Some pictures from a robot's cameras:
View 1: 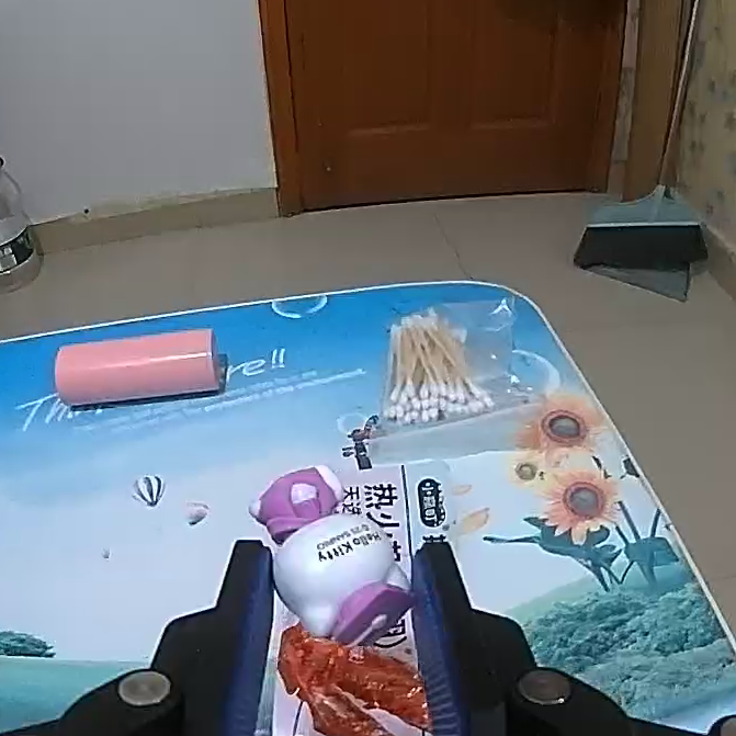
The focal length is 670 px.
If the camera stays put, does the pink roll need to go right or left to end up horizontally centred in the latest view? right
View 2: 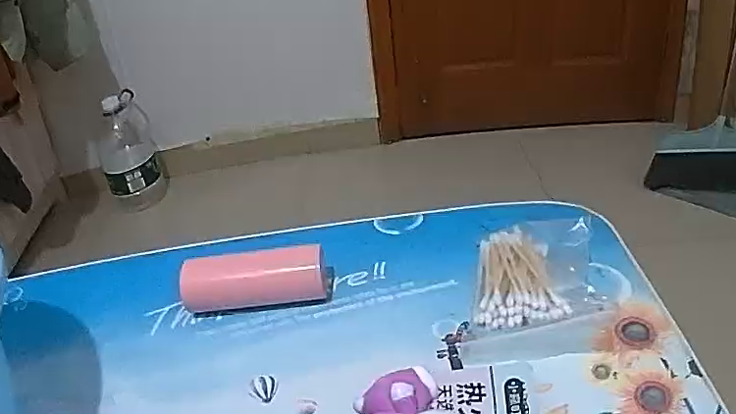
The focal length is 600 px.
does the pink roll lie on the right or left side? left
